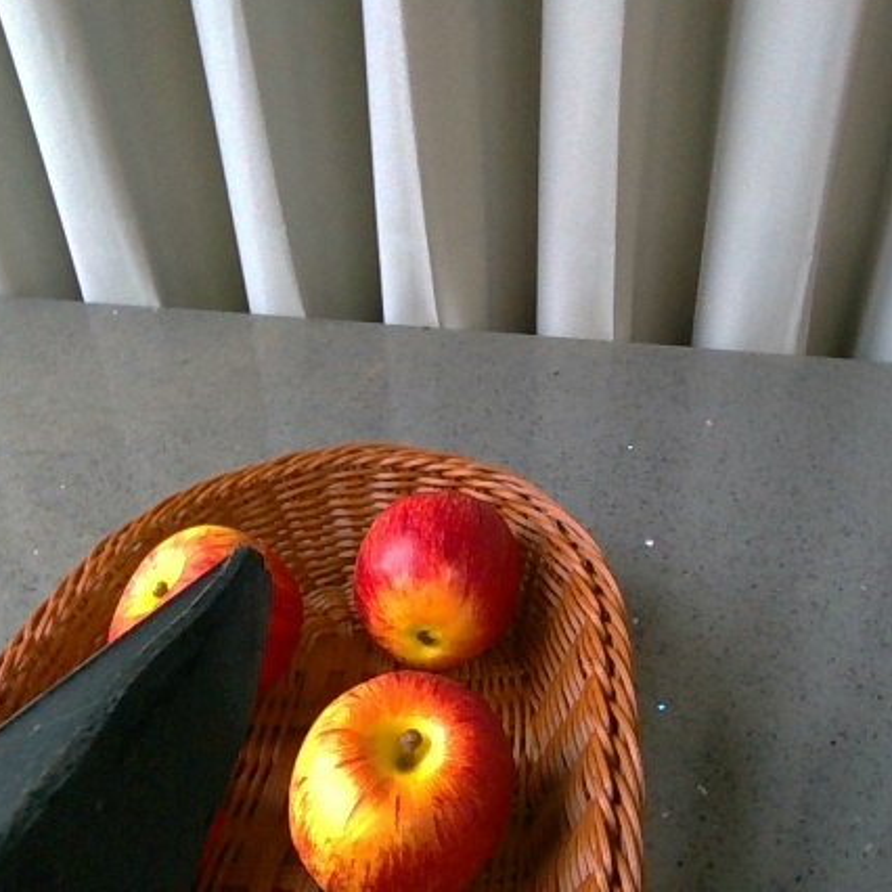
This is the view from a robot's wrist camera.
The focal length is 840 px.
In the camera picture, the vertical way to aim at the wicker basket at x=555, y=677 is down.
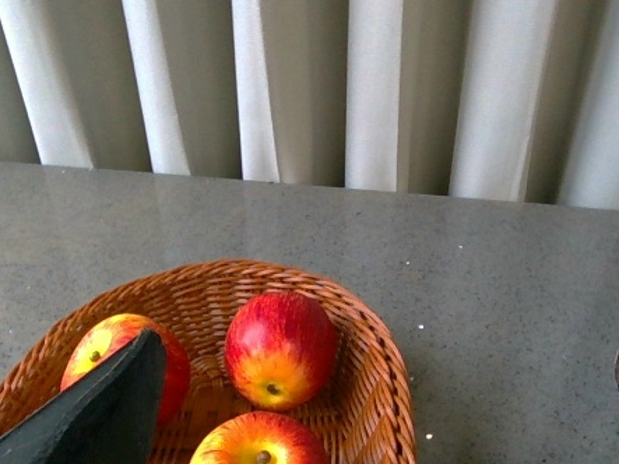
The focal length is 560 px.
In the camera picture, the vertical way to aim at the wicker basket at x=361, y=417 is down.
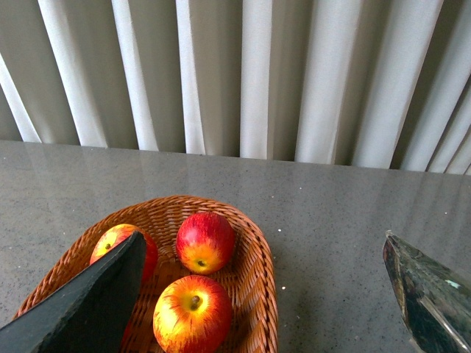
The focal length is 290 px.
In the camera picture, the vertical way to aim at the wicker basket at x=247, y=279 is down.
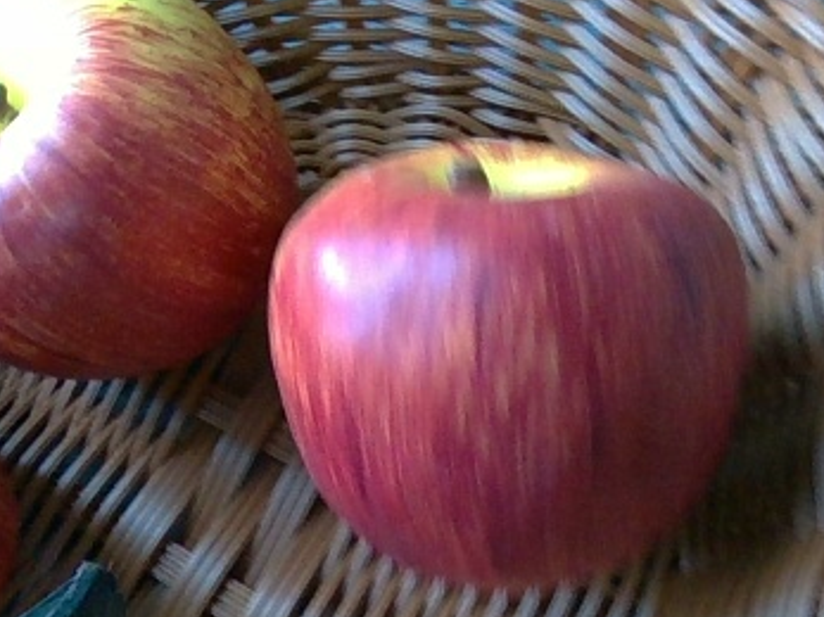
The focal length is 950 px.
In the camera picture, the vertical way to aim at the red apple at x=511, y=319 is up.
